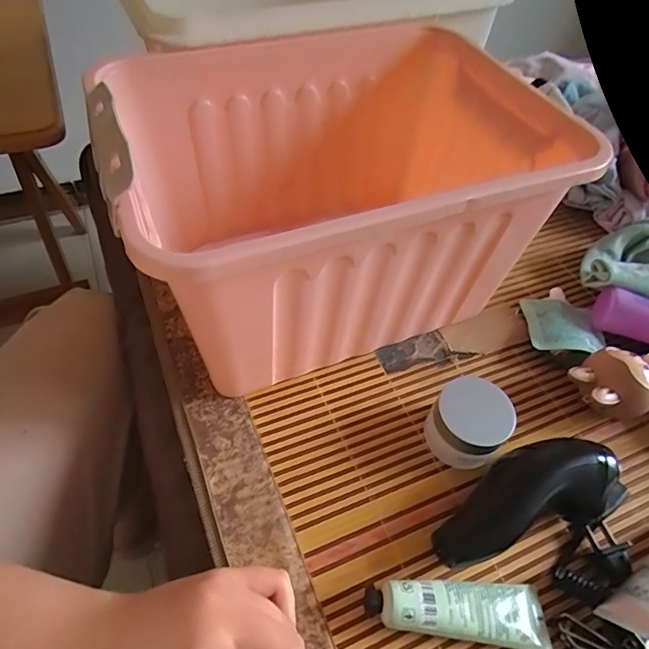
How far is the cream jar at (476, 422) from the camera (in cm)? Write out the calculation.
Edge pixels: (470, 375), (470, 469)
Actual size ≈ 6.8 cm
Apparent size = 469 - 375 = 94 px
Focal length ≈ 470 px
Depth = focal length * actual size / apparent size = 470 * 6.8 / 94 = 34.0 cm
